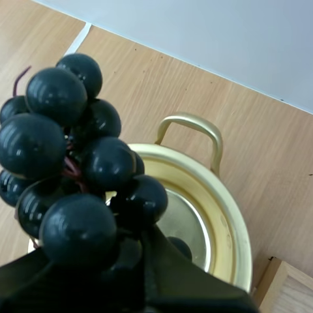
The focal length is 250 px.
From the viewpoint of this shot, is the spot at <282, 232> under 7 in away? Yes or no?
no
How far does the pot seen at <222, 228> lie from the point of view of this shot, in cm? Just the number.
17.9
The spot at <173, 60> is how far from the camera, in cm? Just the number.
31.1
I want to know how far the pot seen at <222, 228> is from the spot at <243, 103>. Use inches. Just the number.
6.3
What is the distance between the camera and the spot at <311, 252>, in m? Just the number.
0.233
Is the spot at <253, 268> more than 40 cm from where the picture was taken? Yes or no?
no
